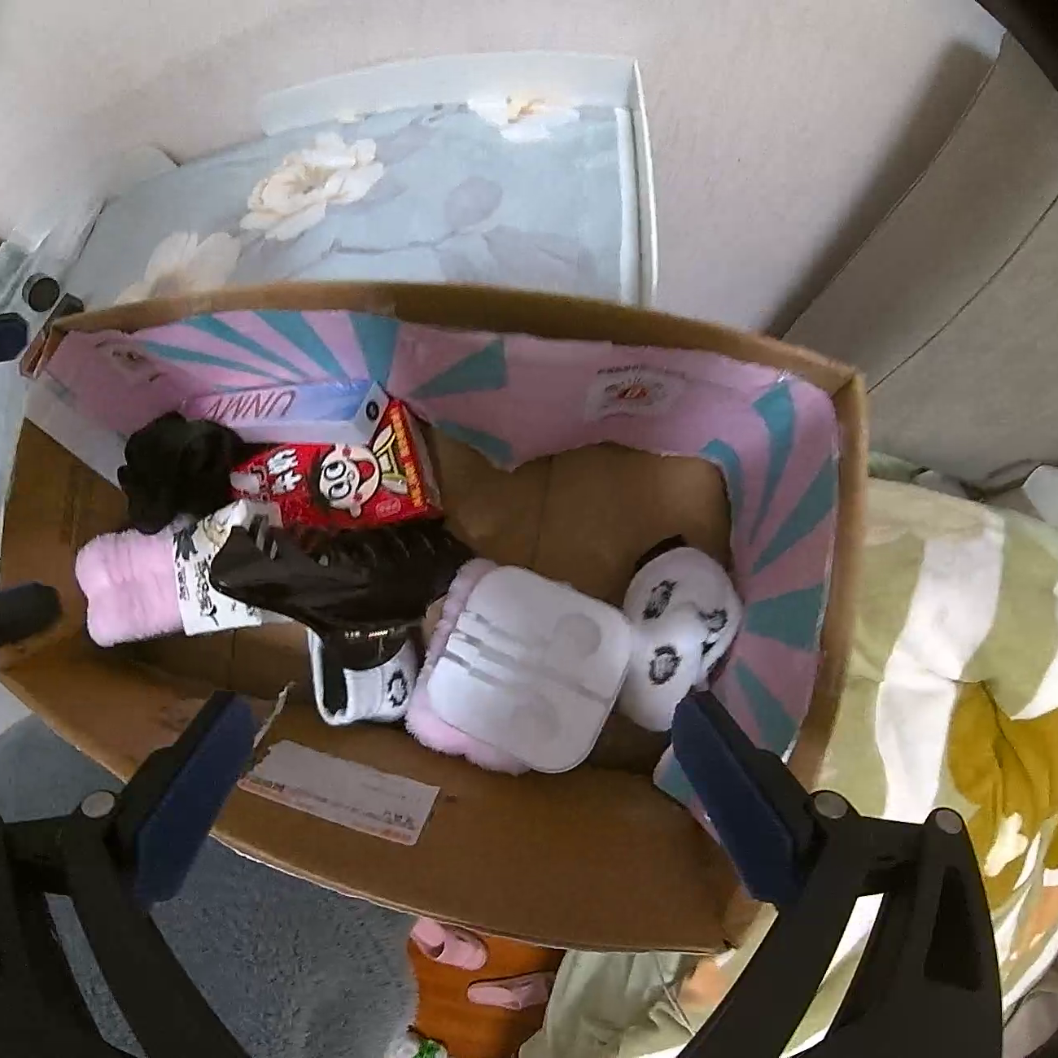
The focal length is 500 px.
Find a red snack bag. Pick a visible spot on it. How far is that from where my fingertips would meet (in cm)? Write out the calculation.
Where the fingertips would meet: at (462, 689), depth ≈ 12.9 cm
Red snack bag: at (330, 487), depth ≈ 19.4 cm
Forward = object depth - fingertip depth = 19.4 - 12.9 = 6.5 cm
Right of the fingertips ≈ -5.2 cm
Down from the fingertips ≈ -6.2 cm
Distance = sqrt(forward^2 + right^2 + down^2) = sqrt(6.5^2 + (-5.2)^2 + (-6.2)^2) = 10.4 cm
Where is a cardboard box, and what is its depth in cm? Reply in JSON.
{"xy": [583, 857], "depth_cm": 14.0}
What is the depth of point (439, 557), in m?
0.189
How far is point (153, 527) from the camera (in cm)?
19.2
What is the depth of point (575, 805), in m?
0.169
